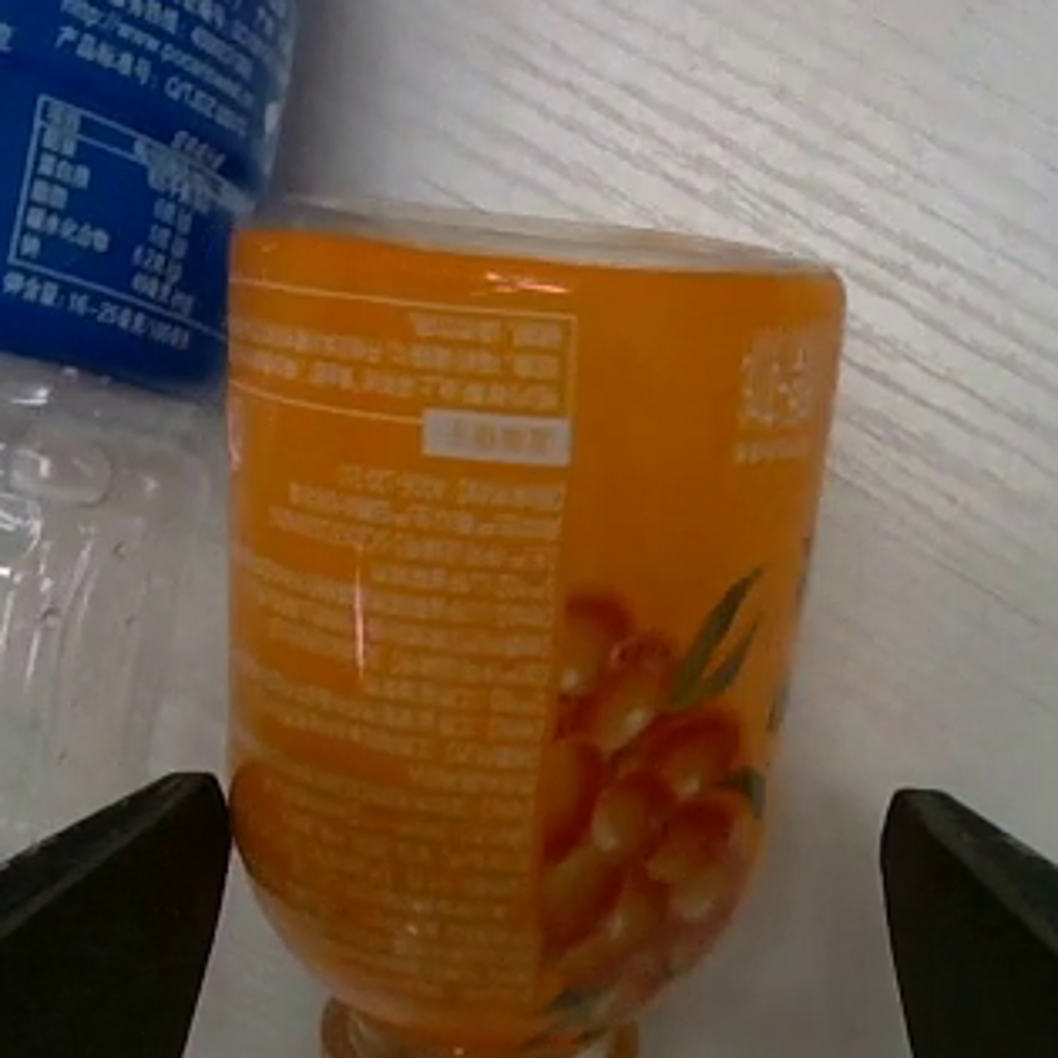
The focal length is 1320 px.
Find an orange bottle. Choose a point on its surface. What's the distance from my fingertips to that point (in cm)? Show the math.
Where the fingertips would meet: at (549, 825), depth ≈ 14.9 cm
Orange bottle: at (525, 659), depth ≈ 11.9 cm
Ahead = object depth - fingertip depth = 11.9 - 14.9 = -3.0 cm
Right of the fingertips ≈ -0.1 cm
Down from the fingertips ≈ -1.8 cm
Distance = √(ahead² + right² + down²) = √((-3.0)² + (-0.1)² + (-1.8)²) = 3.5 cm
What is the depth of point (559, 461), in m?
0.114
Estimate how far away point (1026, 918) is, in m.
0.104
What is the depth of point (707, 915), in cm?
13.6
